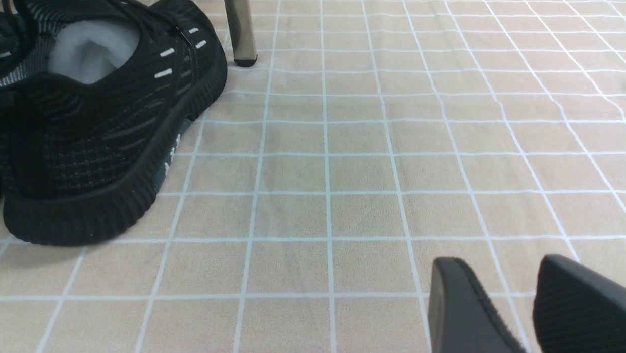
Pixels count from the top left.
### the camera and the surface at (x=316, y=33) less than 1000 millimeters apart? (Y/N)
Y.

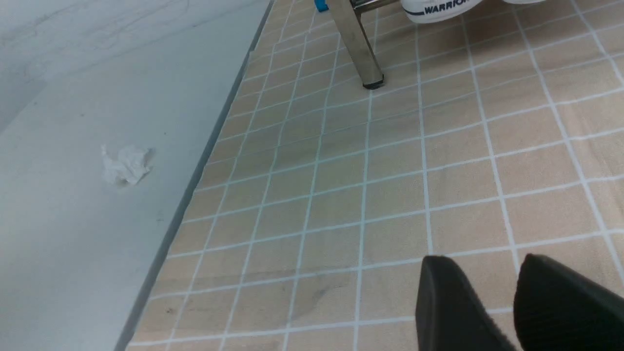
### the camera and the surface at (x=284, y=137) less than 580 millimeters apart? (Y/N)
Y.

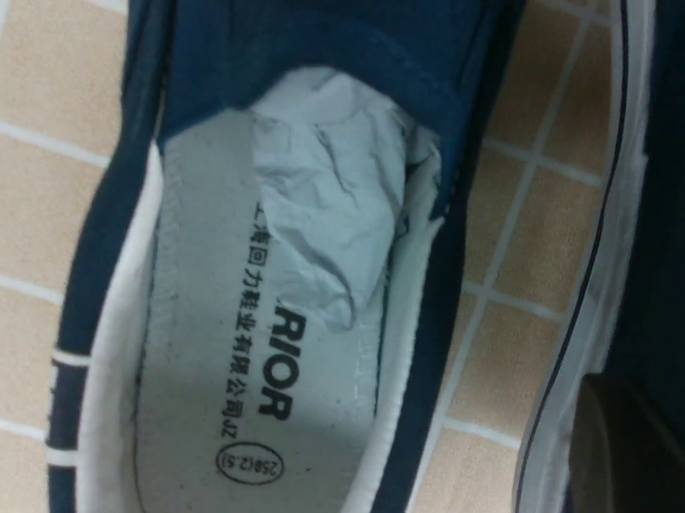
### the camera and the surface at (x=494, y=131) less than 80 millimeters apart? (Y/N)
N.

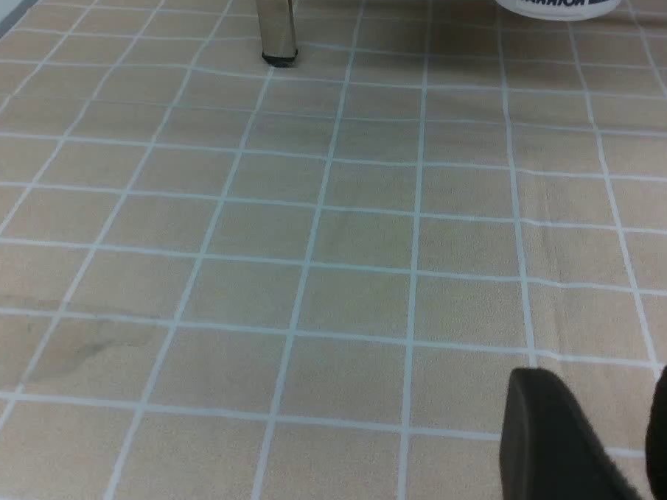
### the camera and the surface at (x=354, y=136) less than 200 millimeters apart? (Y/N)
N.

